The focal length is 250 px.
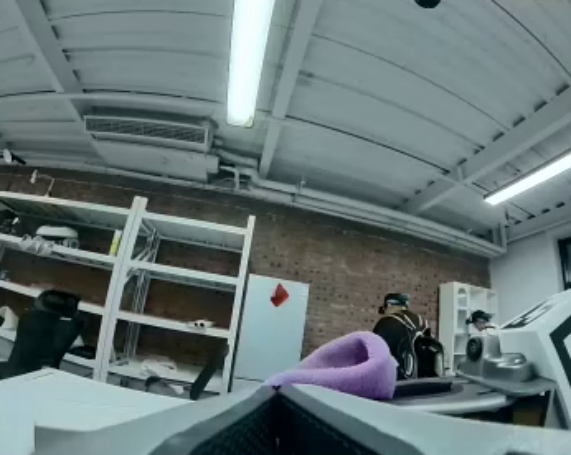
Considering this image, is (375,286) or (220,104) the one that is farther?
(375,286)

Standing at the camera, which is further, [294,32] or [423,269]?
[423,269]

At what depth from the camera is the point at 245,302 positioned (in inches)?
75.57

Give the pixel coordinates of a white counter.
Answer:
[7,412]

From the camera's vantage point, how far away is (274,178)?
122.14 inches

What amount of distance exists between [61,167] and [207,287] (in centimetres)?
250.0

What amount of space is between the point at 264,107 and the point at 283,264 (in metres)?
1.600

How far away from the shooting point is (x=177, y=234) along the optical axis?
2.406 metres

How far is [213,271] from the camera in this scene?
2.525 meters

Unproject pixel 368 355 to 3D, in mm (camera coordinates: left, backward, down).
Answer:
(-56, -146, 82)

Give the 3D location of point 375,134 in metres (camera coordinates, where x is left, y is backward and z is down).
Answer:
(-0.836, -2.254, -0.881)

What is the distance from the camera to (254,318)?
1.889 m

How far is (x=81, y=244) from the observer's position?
228.3 cm

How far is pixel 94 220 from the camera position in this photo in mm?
2195

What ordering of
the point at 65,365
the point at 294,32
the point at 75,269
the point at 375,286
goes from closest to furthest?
the point at 294,32 < the point at 65,365 < the point at 75,269 < the point at 375,286

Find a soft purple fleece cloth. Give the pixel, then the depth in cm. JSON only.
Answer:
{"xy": [347, 360], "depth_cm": 15.5}

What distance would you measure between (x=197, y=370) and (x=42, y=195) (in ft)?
7.685

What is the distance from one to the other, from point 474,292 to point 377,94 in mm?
2851

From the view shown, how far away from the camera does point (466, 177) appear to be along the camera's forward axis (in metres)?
2.257
